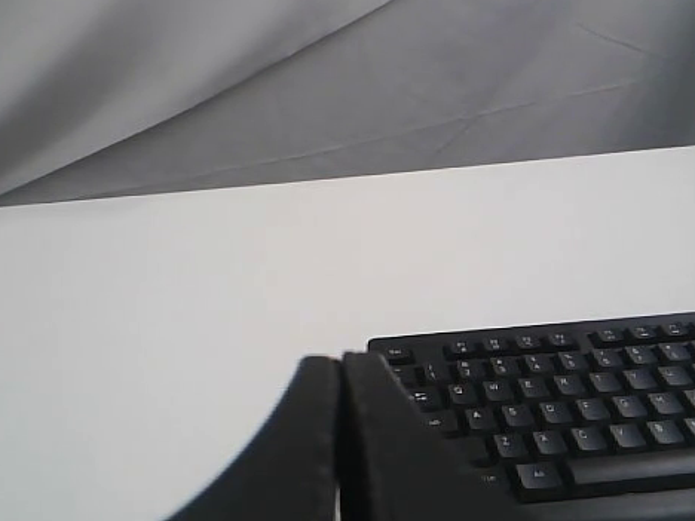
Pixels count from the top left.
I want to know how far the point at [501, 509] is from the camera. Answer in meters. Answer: 0.072 m
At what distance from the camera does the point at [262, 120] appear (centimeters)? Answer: 95.2 cm
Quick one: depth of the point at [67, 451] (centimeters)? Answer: 38.7 cm
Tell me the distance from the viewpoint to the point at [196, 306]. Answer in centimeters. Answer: 49.5 cm
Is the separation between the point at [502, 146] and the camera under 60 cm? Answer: No
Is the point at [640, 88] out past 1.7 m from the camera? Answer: No
